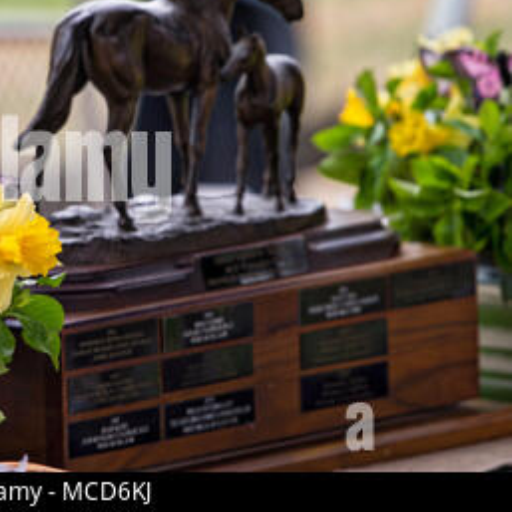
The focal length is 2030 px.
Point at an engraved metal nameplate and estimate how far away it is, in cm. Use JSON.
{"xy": [256, 263], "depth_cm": 172.2}
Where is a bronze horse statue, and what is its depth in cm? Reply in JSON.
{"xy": [162, 52], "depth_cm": 169.5}
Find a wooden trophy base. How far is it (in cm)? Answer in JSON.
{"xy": [242, 349], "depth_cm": 169.0}
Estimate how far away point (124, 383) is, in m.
1.616
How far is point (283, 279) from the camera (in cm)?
172.8
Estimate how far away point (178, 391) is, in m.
1.652
